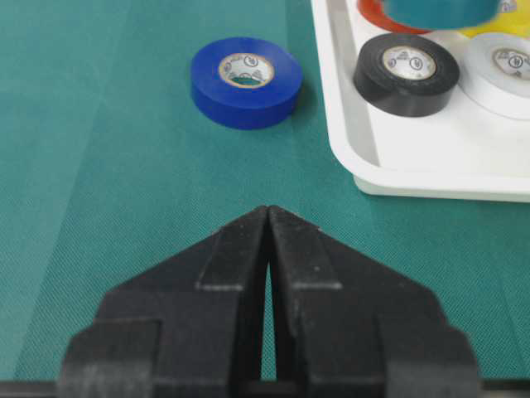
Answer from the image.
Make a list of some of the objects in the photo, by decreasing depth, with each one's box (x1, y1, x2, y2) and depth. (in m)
1. white tape roll: [460, 33, 530, 120], 0.373 m
2. blue tape roll: [191, 37, 303, 129], 0.369 m
3. black tape roll: [354, 34, 460, 117], 0.359 m
4. white tray: [312, 0, 530, 201], 0.350 m

